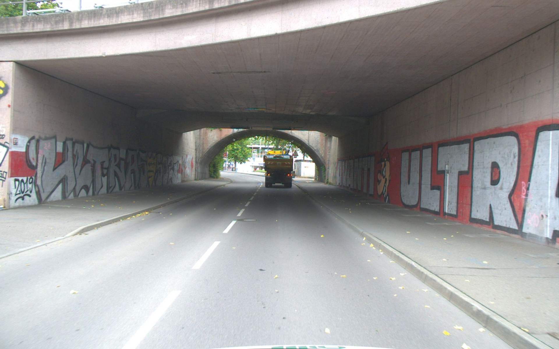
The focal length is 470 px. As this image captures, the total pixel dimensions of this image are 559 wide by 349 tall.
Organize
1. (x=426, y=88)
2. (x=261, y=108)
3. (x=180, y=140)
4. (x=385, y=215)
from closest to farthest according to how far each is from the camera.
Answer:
1. (x=385, y=215)
2. (x=426, y=88)
3. (x=261, y=108)
4. (x=180, y=140)

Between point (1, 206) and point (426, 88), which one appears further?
point (426, 88)

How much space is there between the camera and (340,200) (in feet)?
81.6

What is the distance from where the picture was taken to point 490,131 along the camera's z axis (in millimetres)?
12719

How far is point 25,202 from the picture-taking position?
15.6m

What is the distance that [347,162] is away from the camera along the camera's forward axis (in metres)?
37.5

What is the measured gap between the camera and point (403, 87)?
58.4 ft

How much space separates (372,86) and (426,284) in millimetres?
12031

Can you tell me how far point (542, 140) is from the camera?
10.2 m

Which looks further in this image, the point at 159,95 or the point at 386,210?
the point at 159,95

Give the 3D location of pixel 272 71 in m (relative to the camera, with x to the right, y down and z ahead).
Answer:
(-0.38, -3.13, 15.37)

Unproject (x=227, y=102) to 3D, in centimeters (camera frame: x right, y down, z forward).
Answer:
(-279, -328, 2338)

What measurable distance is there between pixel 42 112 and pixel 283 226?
955cm

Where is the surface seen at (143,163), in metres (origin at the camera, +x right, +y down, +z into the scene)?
(-8.83, -0.52, 29.55)

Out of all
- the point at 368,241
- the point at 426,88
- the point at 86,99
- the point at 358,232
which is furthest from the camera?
the point at 86,99

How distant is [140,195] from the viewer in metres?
24.4

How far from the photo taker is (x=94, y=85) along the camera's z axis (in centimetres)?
1905

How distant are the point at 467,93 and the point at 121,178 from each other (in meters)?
18.3

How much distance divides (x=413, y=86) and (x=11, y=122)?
13.8 m

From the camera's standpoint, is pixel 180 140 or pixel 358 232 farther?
pixel 180 140

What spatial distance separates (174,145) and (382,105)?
20.6m

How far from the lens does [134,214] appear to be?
52.7ft

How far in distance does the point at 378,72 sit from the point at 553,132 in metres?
6.37
